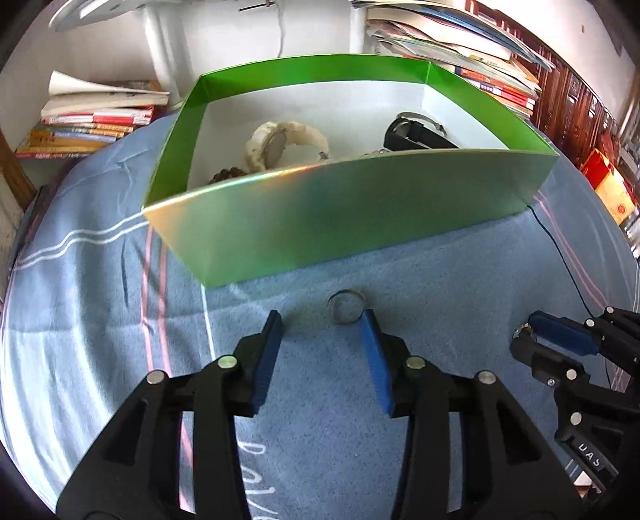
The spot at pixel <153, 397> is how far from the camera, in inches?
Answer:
2.1 in
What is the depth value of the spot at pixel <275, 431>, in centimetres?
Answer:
9.6 cm
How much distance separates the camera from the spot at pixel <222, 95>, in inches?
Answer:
8.0 in
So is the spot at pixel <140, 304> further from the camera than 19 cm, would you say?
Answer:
no
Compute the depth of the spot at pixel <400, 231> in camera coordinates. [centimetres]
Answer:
13.7 cm
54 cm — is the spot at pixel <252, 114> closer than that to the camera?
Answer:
yes
